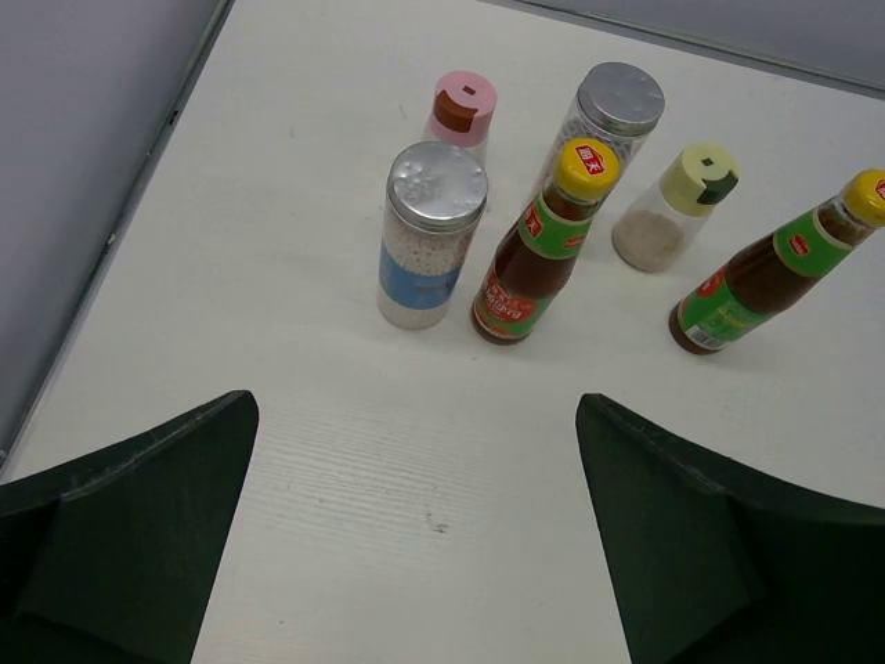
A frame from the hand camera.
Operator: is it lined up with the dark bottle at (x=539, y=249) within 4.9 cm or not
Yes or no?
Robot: no
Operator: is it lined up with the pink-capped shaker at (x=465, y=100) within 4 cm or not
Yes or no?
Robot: no
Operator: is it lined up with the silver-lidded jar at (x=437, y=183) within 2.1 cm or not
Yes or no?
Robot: no
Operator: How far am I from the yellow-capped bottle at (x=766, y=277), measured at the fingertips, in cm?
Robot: The gap is 31.3 cm.
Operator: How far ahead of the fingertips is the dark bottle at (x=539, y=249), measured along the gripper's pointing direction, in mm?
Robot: Still 160 mm.
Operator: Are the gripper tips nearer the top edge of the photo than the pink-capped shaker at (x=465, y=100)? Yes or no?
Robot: No.
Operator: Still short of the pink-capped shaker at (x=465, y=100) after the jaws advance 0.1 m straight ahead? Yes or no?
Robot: yes
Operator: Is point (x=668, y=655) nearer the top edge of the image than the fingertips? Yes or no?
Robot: No.
